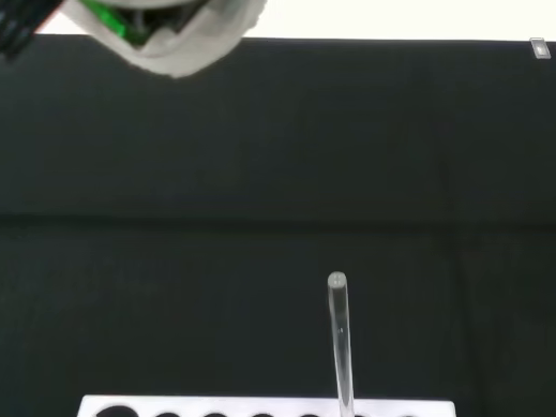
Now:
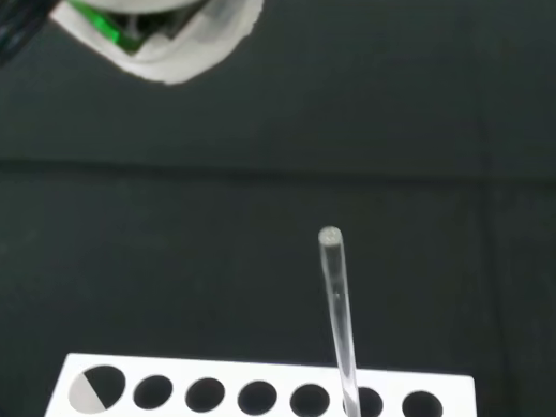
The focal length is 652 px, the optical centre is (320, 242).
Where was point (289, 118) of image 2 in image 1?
[271, 169]
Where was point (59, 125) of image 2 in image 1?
[52, 181]
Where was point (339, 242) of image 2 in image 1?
[344, 285]
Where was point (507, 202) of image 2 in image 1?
[474, 241]
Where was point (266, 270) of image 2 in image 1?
[256, 312]
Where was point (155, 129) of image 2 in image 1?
[145, 182]
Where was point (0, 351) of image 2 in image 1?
[7, 398]
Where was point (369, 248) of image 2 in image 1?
[351, 288]
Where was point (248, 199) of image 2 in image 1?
[236, 246]
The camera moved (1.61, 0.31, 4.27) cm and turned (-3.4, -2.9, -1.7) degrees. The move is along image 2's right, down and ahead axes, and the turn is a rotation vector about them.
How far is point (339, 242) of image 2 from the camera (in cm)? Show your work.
Match in image 1: (344, 285)
Lens distortion: small
Without the rotation = (344, 285) rotated by (3.4, 2.9, 1.7) degrees = (376, 248)
Shift in x = 376 - 339 = 37 px
Pixels from centre = 376 - 320 = 56 px
Depth = (focal length * move right - pixels from centre * move ahead) / shift = (652 * 1.61 - 56 * 4.27) / 37 = (1049.72 - 239.12) / 37 = 810.6 / 37 = 21.9 cm
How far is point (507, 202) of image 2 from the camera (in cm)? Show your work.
Match in image 1: (474, 241)
Lens distortion: small
Without the rotation = (474, 241) rotated by (3.4, 2.9, 1.7) degrees = (510, 207)
Shift in y = 207 - 202 = 5 px, too small to triangulate
Depth by eye ~ 55.7 cm
